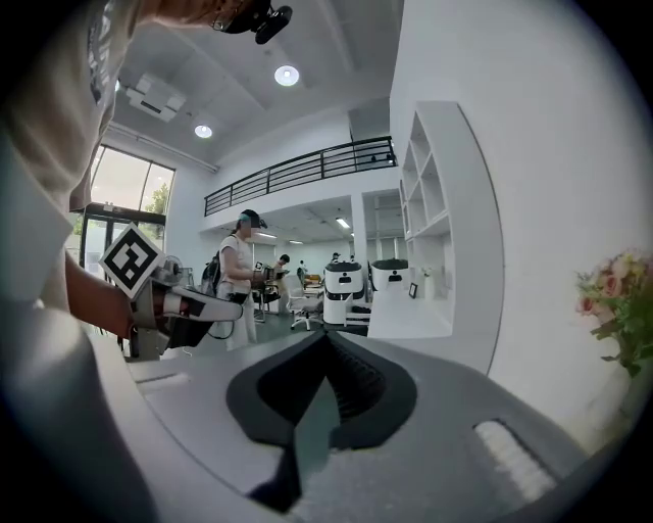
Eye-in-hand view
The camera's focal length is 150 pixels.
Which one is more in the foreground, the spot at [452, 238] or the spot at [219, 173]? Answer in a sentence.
Pretty sure it's the spot at [452, 238].
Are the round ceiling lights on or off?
They are on.
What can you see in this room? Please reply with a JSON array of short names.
["flowers", "white shelving unit", "railed balcony", "person wearing a cap", "white office chair", "black and white square marker", "ceiling lights", "window", "white and black machines"]
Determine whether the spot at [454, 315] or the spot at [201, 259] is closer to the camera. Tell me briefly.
Going with the spot at [454, 315].
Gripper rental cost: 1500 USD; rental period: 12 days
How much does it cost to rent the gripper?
Renting the gripper costs 1500 USD.
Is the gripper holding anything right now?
No, the gripper doesn't appear to be holding anything.
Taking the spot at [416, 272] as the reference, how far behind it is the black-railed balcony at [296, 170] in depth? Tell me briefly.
7.2 ft.
